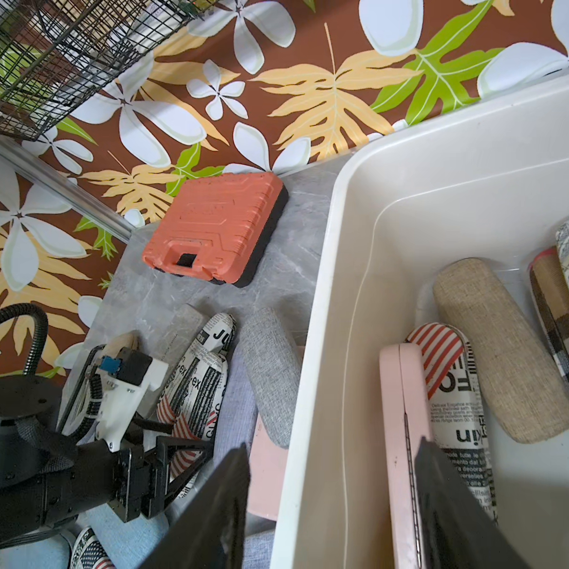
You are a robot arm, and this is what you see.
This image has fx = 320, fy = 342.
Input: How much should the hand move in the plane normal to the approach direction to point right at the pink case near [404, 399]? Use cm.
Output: To line the gripper up with the pink case near [404, 399] in its own frame, it should move 5.3 centimeters to the right and 7.0 centimeters down.
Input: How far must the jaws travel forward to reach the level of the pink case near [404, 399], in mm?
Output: Around 94 millimeters to go.
